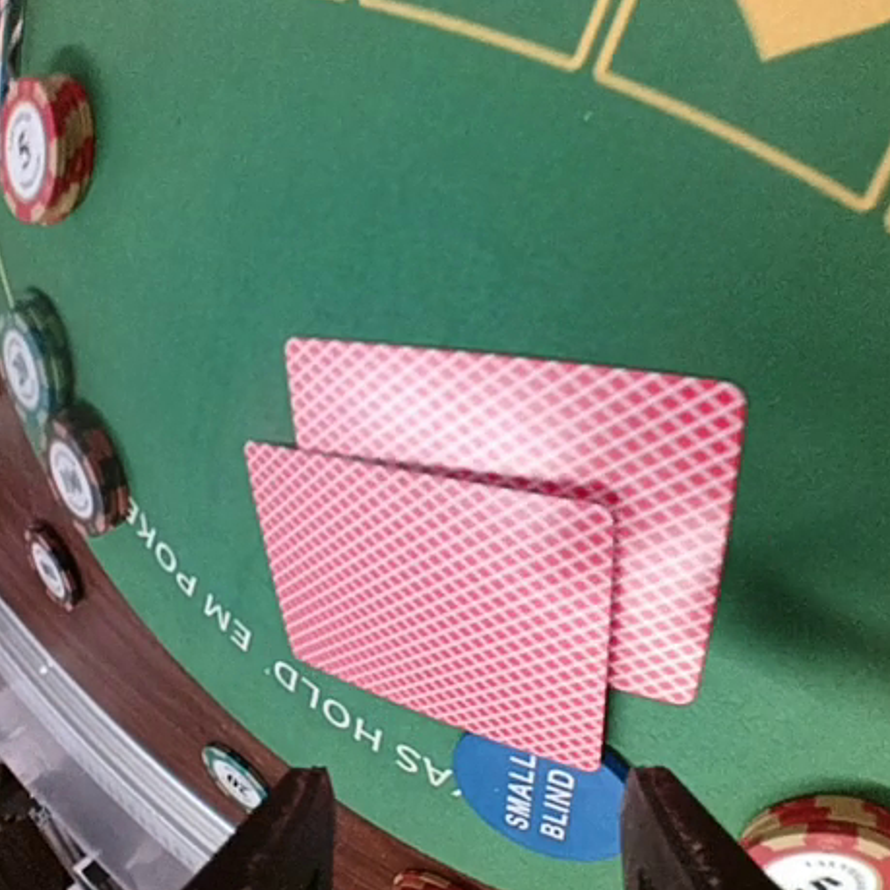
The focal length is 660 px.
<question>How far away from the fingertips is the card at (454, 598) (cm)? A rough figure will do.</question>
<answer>About 4 centimeters from the card at (454, 598).</answer>
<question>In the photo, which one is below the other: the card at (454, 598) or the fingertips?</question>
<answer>In the photo, the fingertips are below the card at (454, 598).</answer>
